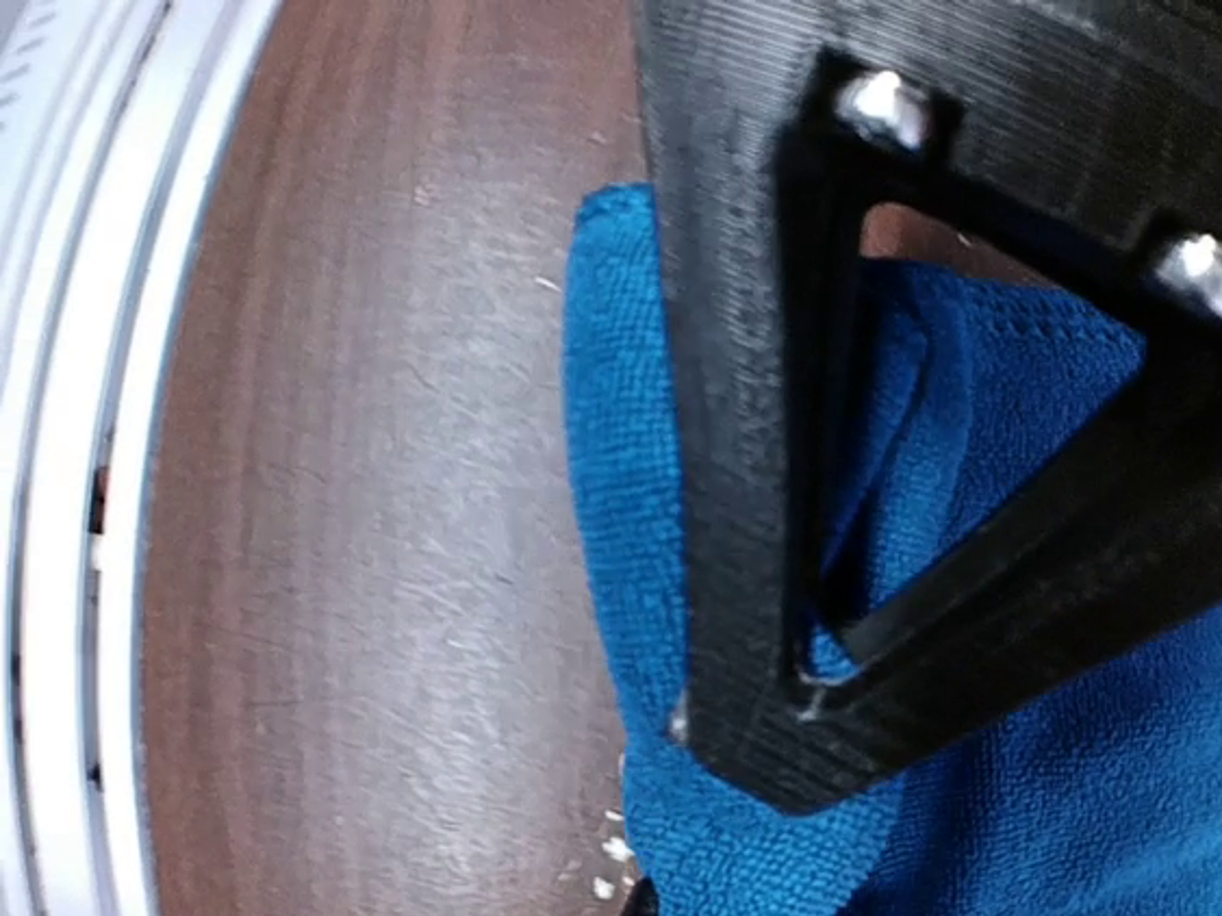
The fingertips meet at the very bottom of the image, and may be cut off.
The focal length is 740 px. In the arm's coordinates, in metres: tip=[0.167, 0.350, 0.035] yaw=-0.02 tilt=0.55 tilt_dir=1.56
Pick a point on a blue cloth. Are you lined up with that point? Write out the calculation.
Blue cloth: pixel (1168, 825)
Going straight down, the gripper lands at: (717, 910)
Error right in the picture: about 0.079 m
Error up in the picture: about 0.001 m
Picture right, in the arm's axes = (cos(yaw), sin(yaw)) = (cos(-0.02), sin(-0.02)) = (1.000, -0.020)
Picture up, in the arm's axes = (-sin(yaw), cos(yaw)) = (0.020, 1.000)
Move = error right * picture right + error up * picture up = 0.079 * (1.000, -0.020) + 0.001 * (0.020, 1.000) = (0.079, -0.001) m
Goal = tip + move = (0.167, 0.350) + (0.079, -0.001) = (0.246, 0.349) m
Length of the move = sqrt(0.079^2 + (-0.001)^2) = 0.079 m
Lined up (within 0.02 m)? 0.079 >= 0.02, so no
